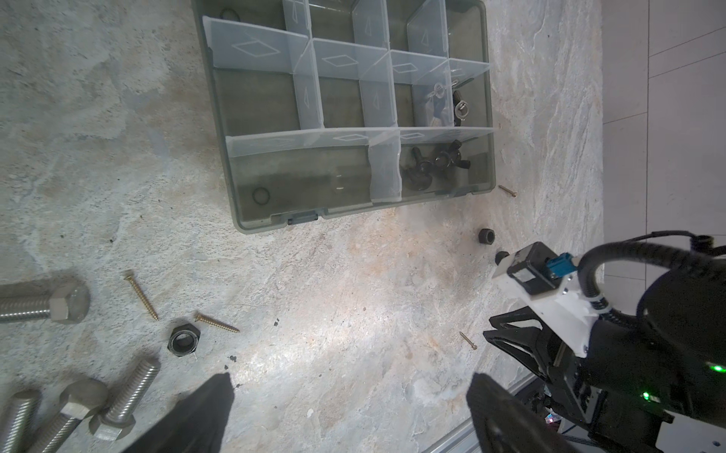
To end up at the brass screw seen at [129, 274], should the grey-green organizer case seen at [329, 76] be nudged left or right?
A) left
B) right
A

For the gripper to move toward the grey-green organizer case seen at [329, 76], is the correct image-space direction up or down?
A) down
B) up
B

Direction in the image for moving the brass screw to the grey-green organizer case seen at [329, 76]? Choose up or down.
A) up
B) down
A

